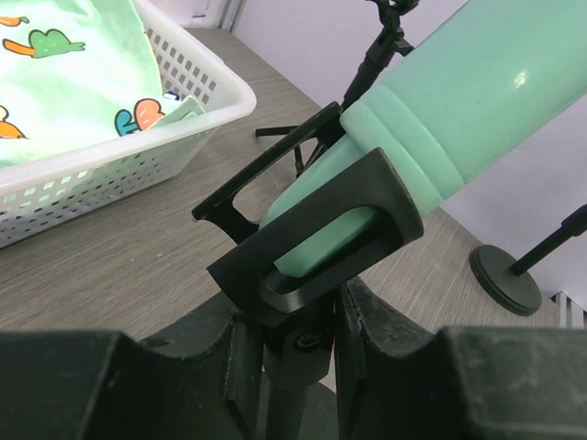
1. What's the as-the-crow-flies distance from the surface at (206,18) to the surface at (370,172) in millimetres? Leave out the unit.
732
2. Work out how far the surface at (206,18) is from the camera's viewpoint. Give it in millimetres. Leave out the unit.
699
3. which of the surface at (320,44) and the surface at (279,247) does the camera see from farther away
surface at (320,44)
4. Give an estimate of the distance between the surface at (320,44) and the surface at (249,368). Give it in millimetres. Leave out the unit.
650
5. Can you tell if the surface at (370,172) is more than 100 mm away from the camera? True or false?
False
